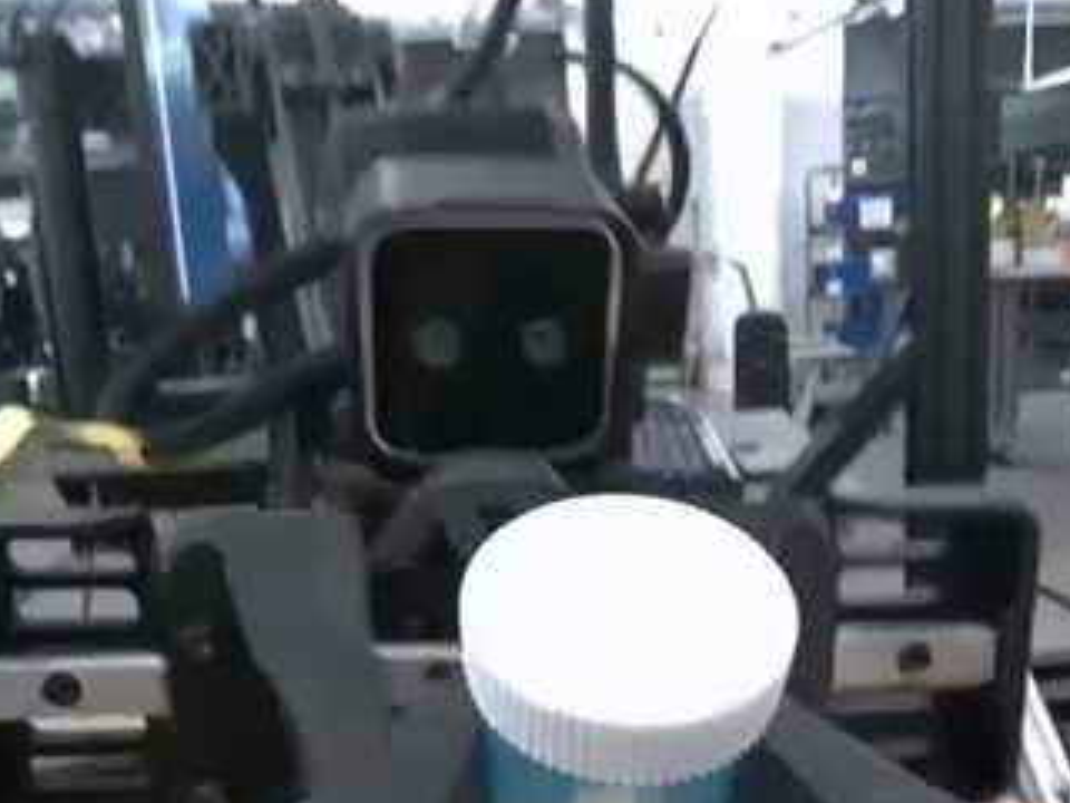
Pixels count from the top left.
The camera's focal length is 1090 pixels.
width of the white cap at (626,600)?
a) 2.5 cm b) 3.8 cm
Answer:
a) 2.5 cm
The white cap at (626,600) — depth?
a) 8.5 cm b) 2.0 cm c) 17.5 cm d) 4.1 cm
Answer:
a) 8.5 cm
